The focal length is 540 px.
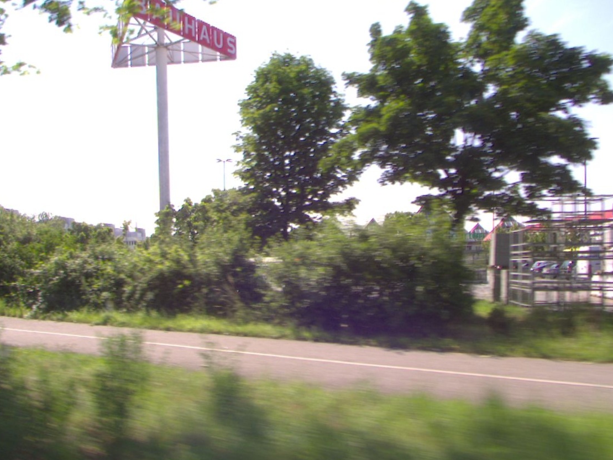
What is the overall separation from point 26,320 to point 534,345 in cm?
1334

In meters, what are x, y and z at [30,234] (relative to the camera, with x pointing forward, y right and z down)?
(21.51, -11.21, 0.18)

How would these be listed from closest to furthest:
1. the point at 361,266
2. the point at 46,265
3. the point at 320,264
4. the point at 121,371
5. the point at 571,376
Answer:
the point at 121,371 < the point at 571,376 < the point at 361,266 < the point at 320,264 < the point at 46,265

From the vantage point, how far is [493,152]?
14.8 m

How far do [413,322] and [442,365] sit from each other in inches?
111

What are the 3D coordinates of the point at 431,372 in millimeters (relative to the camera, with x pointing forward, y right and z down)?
(7551, 1739, 1911)

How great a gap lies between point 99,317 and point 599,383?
1181 cm

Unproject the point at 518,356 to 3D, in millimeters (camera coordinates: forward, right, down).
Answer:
(8905, 3433, 1976)

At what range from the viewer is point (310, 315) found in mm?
11720

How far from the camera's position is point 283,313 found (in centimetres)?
1254

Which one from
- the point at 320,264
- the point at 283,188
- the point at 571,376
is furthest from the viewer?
the point at 283,188

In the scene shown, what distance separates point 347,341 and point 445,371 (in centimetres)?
299

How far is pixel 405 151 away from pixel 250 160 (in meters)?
9.52

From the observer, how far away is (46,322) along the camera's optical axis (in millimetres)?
14849

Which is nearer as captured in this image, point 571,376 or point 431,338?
point 571,376

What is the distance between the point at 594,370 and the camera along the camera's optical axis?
785 cm

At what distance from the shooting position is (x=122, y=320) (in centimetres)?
1369

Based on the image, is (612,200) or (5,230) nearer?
(612,200)

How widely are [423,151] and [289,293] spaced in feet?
20.6

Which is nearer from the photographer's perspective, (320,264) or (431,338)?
(431,338)

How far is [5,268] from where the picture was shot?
1987 cm

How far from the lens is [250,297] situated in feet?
47.1

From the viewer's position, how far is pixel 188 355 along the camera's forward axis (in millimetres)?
8965
